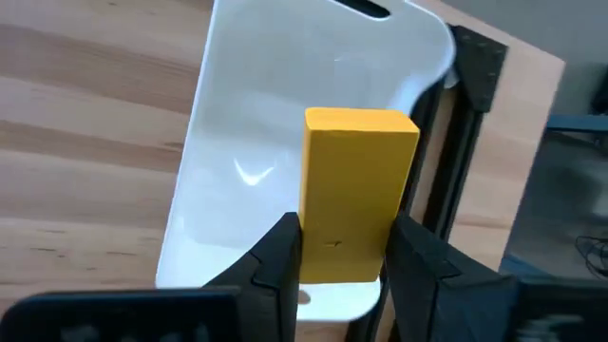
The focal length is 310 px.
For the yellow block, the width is 1.1 inches.
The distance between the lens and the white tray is 9.5 inches.
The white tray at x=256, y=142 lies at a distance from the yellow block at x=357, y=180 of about 6.6 inches.
